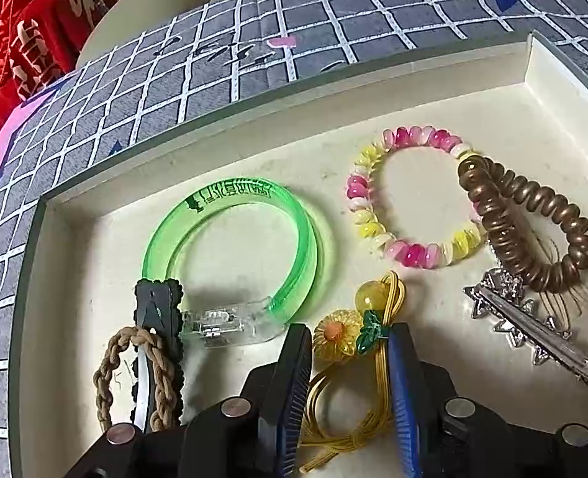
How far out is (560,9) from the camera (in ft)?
0.700

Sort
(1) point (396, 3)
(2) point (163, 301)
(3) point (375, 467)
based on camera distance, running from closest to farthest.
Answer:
(3) point (375, 467) → (2) point (163, 301) → (1) point (396, 3)

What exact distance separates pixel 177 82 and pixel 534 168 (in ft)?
0.819

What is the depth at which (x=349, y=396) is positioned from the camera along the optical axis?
123 millimetres

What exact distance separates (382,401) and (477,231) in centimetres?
7.2

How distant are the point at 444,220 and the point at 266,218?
0.077 m

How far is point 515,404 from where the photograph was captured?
104 millimetres

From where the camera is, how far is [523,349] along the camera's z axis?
0.369ft

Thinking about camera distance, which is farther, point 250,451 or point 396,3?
point 396,3

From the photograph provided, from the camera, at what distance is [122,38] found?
55.4cm

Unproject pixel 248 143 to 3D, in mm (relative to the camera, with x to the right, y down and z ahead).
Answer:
(-23, -48, 188)

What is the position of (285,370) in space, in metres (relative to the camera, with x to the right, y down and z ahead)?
(-0.003, 0.034, 0.095)

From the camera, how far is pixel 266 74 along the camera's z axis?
0.790ft

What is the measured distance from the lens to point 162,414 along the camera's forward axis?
4.68 inches

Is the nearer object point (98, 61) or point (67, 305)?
point (67, 305)

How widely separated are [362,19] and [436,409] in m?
0.267

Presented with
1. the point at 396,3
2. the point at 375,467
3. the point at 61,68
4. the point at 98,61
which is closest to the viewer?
the point at 375,467

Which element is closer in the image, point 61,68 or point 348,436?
point 348,436

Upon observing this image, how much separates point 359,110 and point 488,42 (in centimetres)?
7.8

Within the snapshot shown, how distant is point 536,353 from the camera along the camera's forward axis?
10.9 cm

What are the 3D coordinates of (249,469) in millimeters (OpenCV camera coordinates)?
(-11, 47, 69)

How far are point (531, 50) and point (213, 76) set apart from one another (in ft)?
0.688

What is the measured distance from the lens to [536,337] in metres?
0.107
